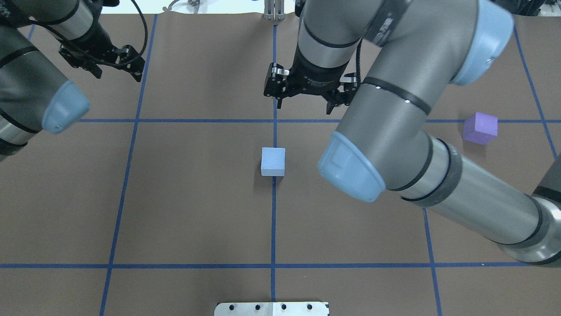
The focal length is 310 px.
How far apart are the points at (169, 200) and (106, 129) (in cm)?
29.5
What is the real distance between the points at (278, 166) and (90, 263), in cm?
52.0
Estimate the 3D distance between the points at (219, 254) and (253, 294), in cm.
12.5
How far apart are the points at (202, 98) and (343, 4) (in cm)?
70.2
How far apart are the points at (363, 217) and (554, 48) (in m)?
0.876
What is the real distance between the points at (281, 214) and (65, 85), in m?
0.537
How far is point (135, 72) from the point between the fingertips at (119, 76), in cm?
7.1
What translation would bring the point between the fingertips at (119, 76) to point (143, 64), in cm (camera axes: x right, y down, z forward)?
7.4, -1.2, -4.8
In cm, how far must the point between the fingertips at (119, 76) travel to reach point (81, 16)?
20.4
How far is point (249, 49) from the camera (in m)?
0.988
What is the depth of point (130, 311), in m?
0.714
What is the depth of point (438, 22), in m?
0.273
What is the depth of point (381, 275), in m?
0.754
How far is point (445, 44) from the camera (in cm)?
27.6
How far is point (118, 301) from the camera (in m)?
0.726
